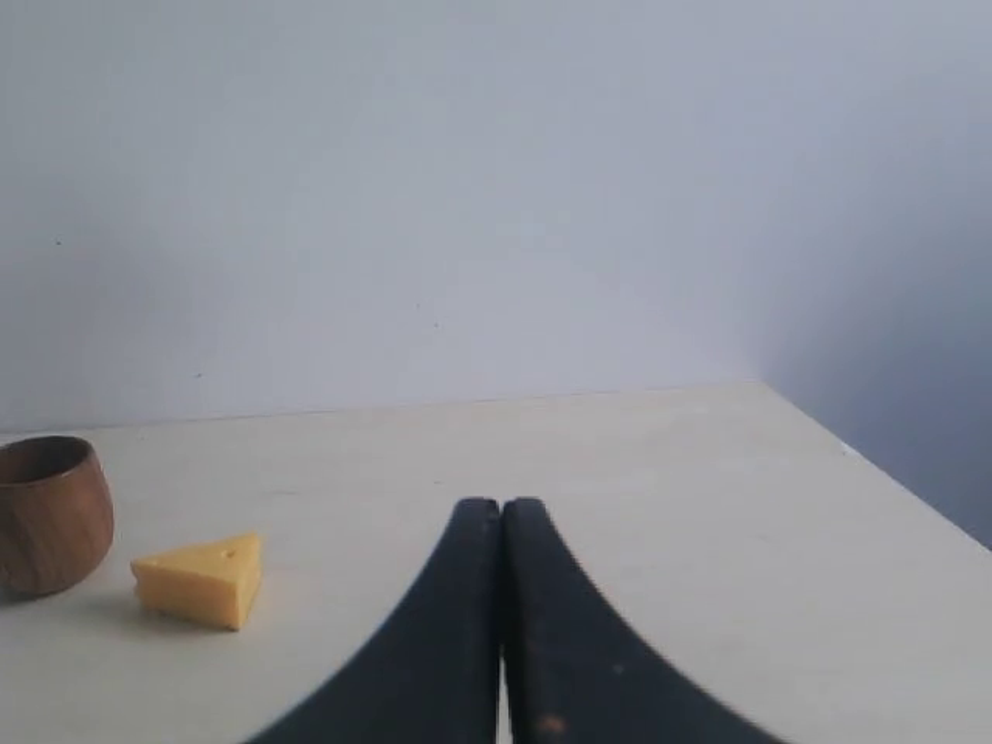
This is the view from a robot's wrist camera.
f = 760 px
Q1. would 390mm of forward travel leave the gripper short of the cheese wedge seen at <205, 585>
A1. No

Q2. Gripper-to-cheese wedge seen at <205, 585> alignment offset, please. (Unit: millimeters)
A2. left 158, then down 201

